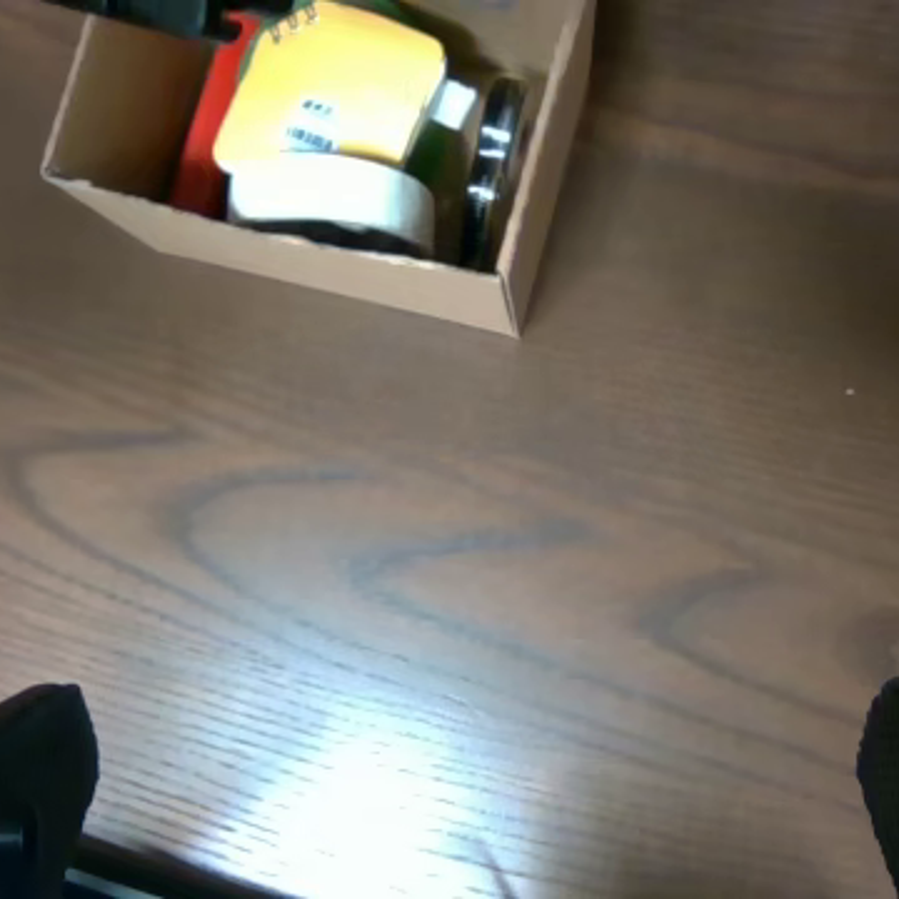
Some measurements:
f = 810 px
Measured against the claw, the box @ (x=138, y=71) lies left.
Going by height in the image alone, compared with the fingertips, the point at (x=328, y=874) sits lower.
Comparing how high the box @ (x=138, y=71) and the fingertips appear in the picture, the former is higher.
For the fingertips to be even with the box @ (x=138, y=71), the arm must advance 31.0 cm.
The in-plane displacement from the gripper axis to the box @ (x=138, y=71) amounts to 14.6 cm to the left and 7.4 cm up.
